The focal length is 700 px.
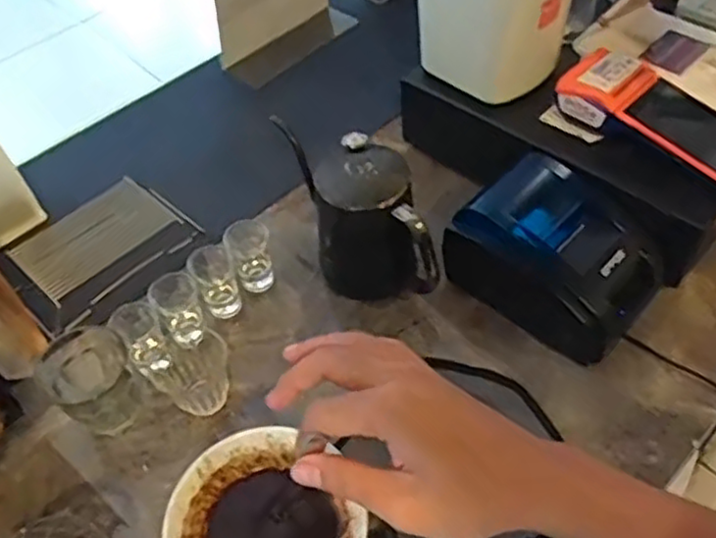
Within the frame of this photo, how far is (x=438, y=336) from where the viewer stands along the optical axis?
2.354 ft

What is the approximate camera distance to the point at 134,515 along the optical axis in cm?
59.0

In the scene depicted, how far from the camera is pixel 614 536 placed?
340mm

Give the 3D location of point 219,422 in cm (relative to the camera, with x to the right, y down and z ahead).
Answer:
(-12.6, 13.9, 63.8)

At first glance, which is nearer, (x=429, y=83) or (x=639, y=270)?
(x=639, y=270)

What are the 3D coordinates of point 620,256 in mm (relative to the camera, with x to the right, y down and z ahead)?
(240, -11, 643)

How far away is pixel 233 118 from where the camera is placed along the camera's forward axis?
38.47 inches

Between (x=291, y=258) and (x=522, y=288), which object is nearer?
(x=522, y=288)

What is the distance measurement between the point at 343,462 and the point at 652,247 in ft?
1.43

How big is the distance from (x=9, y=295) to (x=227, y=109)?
1.339 ft

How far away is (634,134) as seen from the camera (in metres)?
0.68

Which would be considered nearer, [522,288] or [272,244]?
[522,288]

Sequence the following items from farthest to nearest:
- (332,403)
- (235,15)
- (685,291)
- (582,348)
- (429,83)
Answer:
(235,15)
(429,83)
(685,291)
(582,348)
(332,403)

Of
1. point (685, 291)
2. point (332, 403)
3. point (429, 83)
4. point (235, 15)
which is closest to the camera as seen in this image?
point (332, 403)

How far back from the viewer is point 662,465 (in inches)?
23.43

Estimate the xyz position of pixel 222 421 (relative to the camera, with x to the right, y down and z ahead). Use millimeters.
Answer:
(-124, 139, 638)

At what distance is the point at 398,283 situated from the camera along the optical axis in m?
0.71

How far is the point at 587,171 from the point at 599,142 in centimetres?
4.6

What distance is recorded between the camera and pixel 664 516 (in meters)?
0.34

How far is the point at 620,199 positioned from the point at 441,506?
0.43 m

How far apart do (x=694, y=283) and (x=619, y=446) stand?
0.21 meters

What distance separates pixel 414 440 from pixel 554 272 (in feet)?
1.07

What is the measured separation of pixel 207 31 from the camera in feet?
2.97
